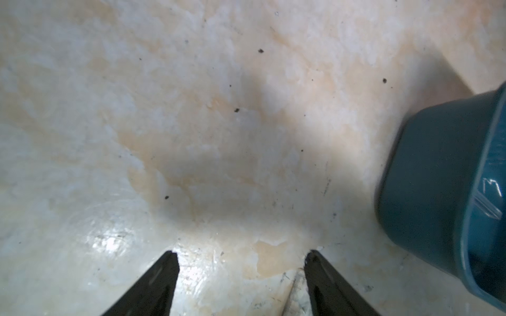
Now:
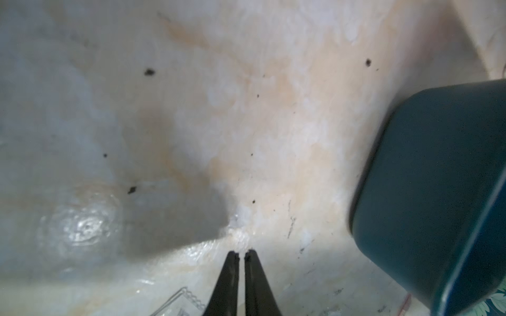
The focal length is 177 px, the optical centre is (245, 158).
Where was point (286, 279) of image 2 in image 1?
[319, 239]
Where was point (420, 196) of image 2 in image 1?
[434, 168]
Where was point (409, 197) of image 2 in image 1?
[426, 171]
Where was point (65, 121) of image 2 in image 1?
[219, 62]
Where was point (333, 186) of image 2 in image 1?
[361, 165]
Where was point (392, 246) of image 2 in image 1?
[416, 213]
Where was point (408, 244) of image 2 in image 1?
[429, 206]
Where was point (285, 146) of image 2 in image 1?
[326, 117]
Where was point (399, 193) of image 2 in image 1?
[417, 170]
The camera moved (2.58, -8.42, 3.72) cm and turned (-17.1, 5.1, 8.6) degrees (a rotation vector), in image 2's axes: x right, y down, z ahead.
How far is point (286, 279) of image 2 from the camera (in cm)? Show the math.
Same point in image 1: (319, 239)
Lens distortion: small, but non-square pixels can throw off triangulation
Depth by eye ≈ 14.4 cm
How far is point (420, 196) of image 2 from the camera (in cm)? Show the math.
Same point in image 1: (434, 168)
Lens distortion: small
Corrected for the turn = (434, 168) rotated by (17.1, -5.1, -8.6) degrees = (407, 89)
Shift in y = 89 - 196 = -107 px
Pixels from centre = 89 - 158 = -69 px
Depth = (focal length · move down - pixels from centre · move ahead) / shift = (177 · (-8.42) - (-69) · 3.72) / (-107) = (-1490.34 - (-256.68)) / (-107) = -1233.66 / (-107) = 11.5 cm
